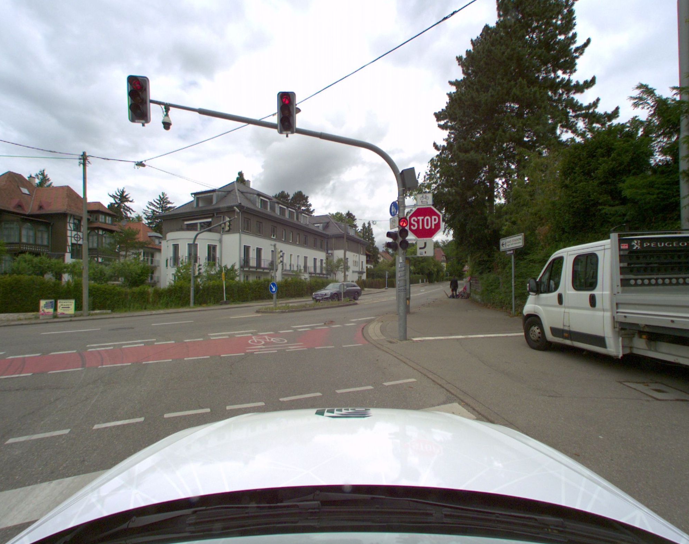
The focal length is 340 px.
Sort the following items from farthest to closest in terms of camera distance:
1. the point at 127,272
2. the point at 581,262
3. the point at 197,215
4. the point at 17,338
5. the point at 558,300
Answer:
the point at 197,215
the point at 127,272
the point at 17,338
the point at 558,300
the point at 581,262

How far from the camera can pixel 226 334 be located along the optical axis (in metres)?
10.0

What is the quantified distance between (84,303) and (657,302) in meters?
25.5

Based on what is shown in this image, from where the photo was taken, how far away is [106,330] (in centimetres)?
1180

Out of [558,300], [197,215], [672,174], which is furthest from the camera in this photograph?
[197,215]

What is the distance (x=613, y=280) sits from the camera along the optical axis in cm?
518

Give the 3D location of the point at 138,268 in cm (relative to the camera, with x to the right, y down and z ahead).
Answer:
(-2132, -35, 3426)

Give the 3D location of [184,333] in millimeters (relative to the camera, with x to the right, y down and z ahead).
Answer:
(-5010, 1902, 10288)

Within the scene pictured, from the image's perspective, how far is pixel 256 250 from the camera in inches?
1500

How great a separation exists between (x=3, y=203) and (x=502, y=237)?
54.7 m

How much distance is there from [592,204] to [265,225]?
115 feet

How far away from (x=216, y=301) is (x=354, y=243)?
39.8m

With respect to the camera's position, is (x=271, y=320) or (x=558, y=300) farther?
(x=271, y=320)

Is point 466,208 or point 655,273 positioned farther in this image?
point 466,208

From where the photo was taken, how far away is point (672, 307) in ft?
13.9

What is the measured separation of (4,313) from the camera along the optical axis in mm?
19196

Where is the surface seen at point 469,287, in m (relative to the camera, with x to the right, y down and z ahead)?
(10.11, 1.28, 27.57)

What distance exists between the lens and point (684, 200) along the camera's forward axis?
7.11 meters

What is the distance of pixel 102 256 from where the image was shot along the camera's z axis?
146 feet

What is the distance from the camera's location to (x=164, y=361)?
6471 mm

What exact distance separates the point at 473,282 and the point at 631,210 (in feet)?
55.9

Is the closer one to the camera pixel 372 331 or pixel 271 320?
pixel 372 331

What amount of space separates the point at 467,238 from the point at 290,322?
39.5 feet
